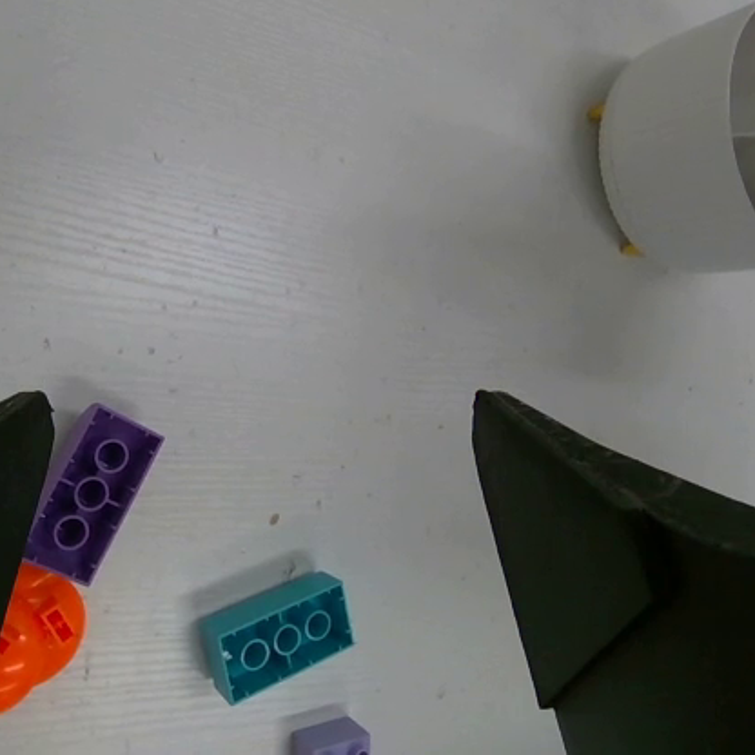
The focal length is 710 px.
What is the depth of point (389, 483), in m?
0.363
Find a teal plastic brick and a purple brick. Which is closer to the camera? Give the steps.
Teal plastic brick: at (273, 636), depth ≈ 30.7 cm
Purple brick: at (100, 469), depth ≈ 27.6 cm
Comparison: 27.6 < 30.7
Closer: purple brick
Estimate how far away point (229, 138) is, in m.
0.327
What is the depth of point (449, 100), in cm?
39.0
